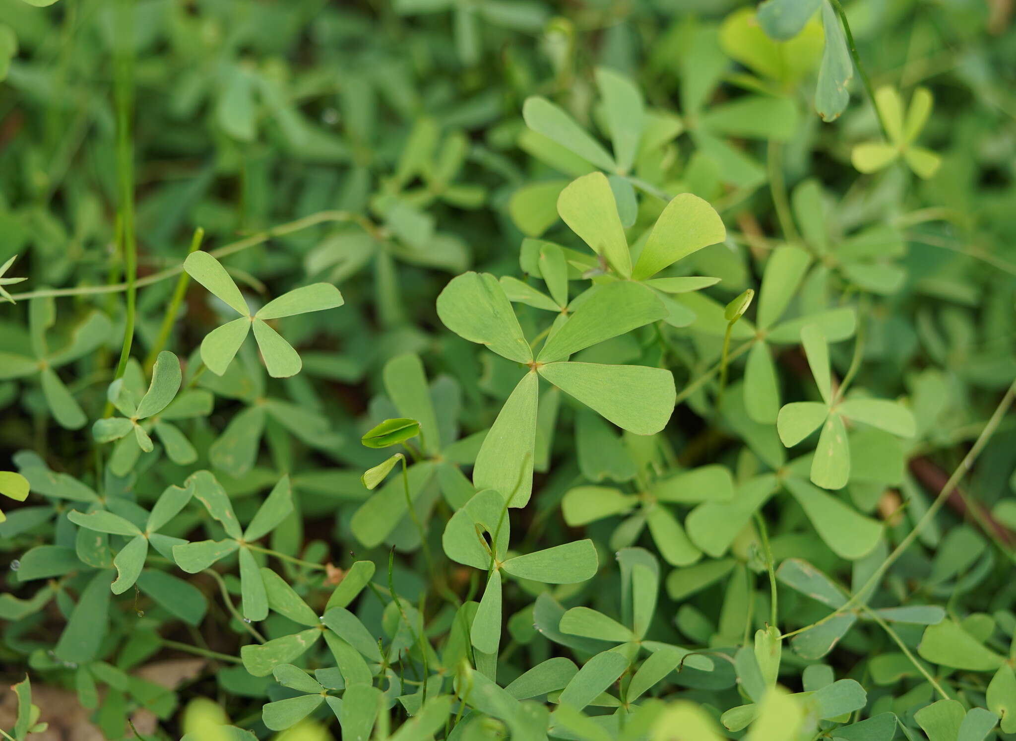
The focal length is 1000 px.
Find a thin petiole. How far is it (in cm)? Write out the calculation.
Pixel: (173, 306)
Edge pixels: (149, 371), (202, 229)
Span in pixels = sqrt((202 - 149)^2 + (371 - 229)^2) = 152 px
Real span ≈ 1.8 cm
Depth = focal length * real span / span in pixels = 1000 * 1.8 / 152 = 11.8 cm
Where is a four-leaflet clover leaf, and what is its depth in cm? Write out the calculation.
Pixel: (553, 365)
Edge pixels: (449, 328), (668, 371)
Span in pixels = sqrt((668 - 449)^2 + (371 - 328)^2) = 223 px
Real span ≈ 2.3 cm
Depth = focal length * real span / span in pixels = 1000 * 2.3 / 223 = 10.3 cm
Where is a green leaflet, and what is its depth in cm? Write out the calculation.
Pixel: (619, 392)
Edge pixels: (539, 368), (672, 409)
Span in pixels = sqrt((672 - 539)^2 + (409 - 368)^2) = 139 px
Real span ≈ 1.4 cm
Depth = focal length * real span / span in pixels = 1000 * 1.4 / 139 = 10.1 cm
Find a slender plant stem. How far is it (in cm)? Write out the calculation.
Pixel: (216, 253)
Edge pixels: (14, 296), (368, 220)
Span in pixels = sqrt((368 - 14)^2 + (296 - 220)^2) = 362 px
Real span ≈ 4.7 cm
Depth = focal length * real span / span in pixels = 1000 * 4.7 / 362 = 13.0 cm
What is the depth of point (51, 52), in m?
0.151
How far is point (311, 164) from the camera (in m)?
0.158
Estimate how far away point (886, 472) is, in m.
0.119
